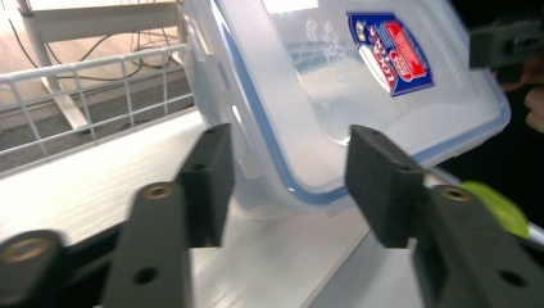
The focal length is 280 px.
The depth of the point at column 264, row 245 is 350 mm.
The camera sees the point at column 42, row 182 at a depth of 375 mm.
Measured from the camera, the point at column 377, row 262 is 380 mm away.
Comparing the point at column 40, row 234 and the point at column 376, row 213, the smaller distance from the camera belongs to the point at column 40, row 234.
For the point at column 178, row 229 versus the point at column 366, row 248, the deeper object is the point at column 366, row 248.
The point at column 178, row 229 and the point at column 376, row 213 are 63 mm apart.
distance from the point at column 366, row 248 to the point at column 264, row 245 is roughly 149 mm
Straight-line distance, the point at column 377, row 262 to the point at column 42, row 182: 469 mm.
